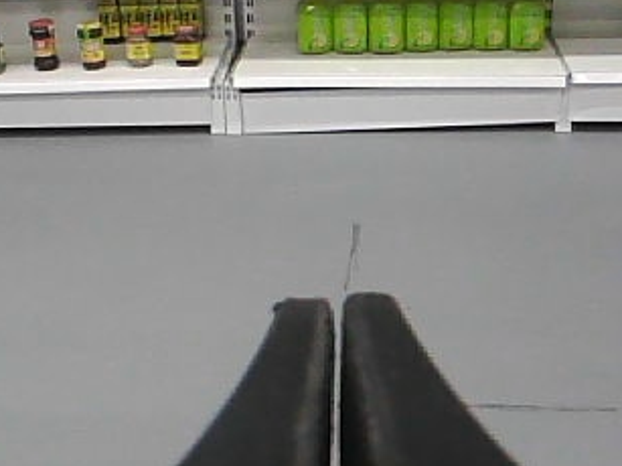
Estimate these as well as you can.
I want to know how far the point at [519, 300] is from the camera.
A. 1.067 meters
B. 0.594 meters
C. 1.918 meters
C
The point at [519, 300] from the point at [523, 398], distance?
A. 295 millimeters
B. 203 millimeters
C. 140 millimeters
A
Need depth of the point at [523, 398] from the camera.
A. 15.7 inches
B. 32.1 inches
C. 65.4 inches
C
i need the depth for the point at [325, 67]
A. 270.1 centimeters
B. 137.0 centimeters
A
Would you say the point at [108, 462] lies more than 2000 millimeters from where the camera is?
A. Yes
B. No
B
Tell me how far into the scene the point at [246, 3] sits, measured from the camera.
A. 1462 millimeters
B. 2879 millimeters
B
